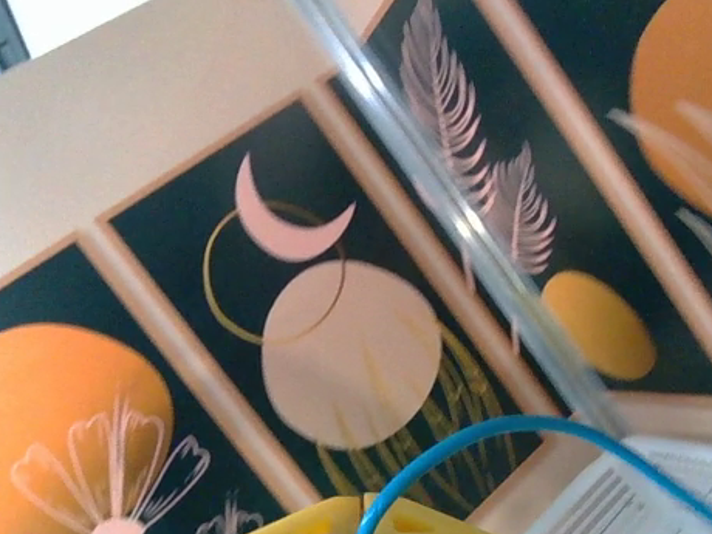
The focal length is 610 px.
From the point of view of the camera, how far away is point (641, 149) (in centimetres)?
60.4

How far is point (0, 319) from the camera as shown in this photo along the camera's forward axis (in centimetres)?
69.3

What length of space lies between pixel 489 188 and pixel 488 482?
0.415m

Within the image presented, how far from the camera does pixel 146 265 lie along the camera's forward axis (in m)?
0.757

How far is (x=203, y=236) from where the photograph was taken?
0.786 metres

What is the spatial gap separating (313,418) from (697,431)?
0.502 meters

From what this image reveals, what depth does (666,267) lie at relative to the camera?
2.186 ft

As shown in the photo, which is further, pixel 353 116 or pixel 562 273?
pixel 353 116

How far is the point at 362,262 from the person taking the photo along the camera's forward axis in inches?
33.49

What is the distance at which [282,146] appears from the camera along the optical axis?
2.745 ft

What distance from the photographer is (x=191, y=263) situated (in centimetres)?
77.6

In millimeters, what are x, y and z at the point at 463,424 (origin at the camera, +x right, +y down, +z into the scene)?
(153, 225, 862)

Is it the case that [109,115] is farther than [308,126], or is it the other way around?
[308,126]

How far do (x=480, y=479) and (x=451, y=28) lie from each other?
1.954 ft

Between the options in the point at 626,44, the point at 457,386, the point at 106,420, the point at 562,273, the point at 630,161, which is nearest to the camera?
the point at 626,44

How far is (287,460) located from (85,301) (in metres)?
0.320

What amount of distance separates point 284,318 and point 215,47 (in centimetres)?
37.1

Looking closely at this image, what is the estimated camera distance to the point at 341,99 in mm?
872

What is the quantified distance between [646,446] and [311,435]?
0.420m

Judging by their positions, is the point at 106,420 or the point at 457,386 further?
the point at 457,386

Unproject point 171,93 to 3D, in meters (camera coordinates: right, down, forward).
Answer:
(-0.239, -0.223, 0.796)

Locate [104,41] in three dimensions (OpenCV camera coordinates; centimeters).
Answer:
(-31.6, -28.3, 77.7)

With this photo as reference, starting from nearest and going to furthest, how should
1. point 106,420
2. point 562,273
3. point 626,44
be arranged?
point 626,44, point 106,420, point 562,273
